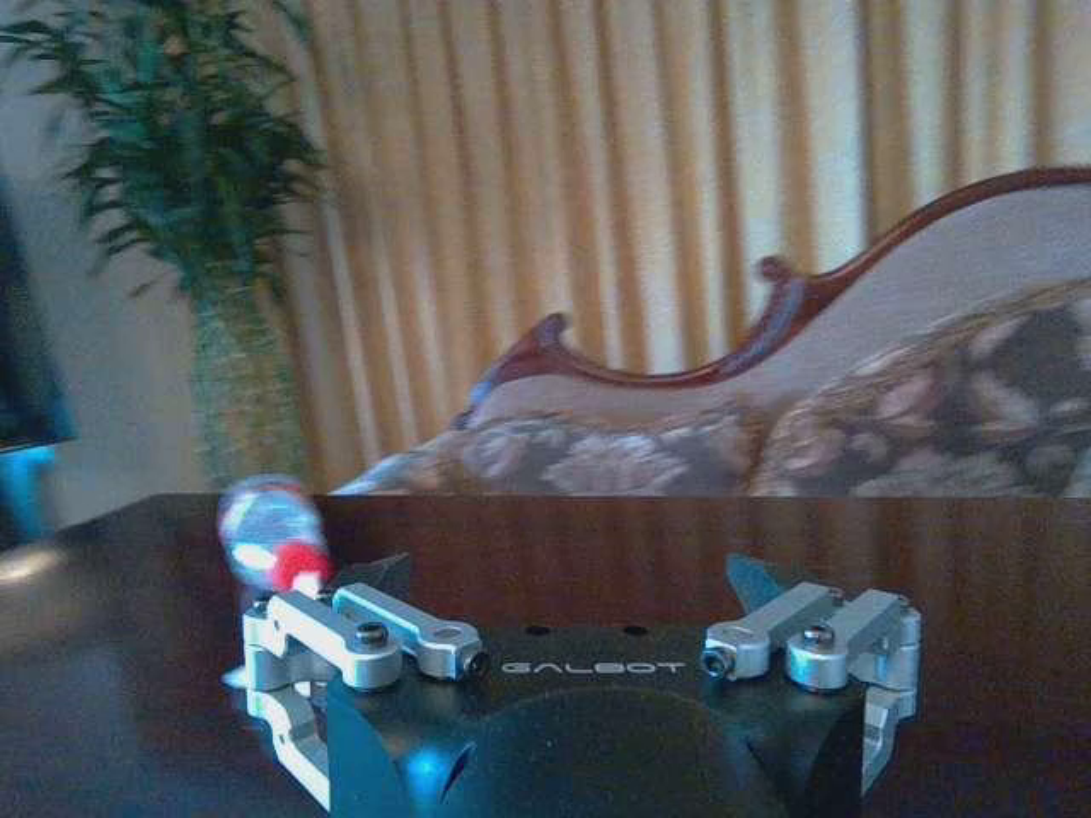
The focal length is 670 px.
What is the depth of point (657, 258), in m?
2.171
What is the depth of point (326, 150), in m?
2.502
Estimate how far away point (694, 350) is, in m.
2.200
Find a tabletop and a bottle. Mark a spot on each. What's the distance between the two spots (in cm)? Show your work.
Tabletop: pixel (597, 546), depth ≈ 47.2 cm
Bottle: pixel (275, 534), depth ≈ 44.7 cm
Offset in the image plane ≈ 21.9 cm
Depth offset = 47.2 − 44.7 = 2.5 cm
Total distance = √(offset in the image plane² + depth offset²) = √(21.9² + 2.5²) = 22.0 cm
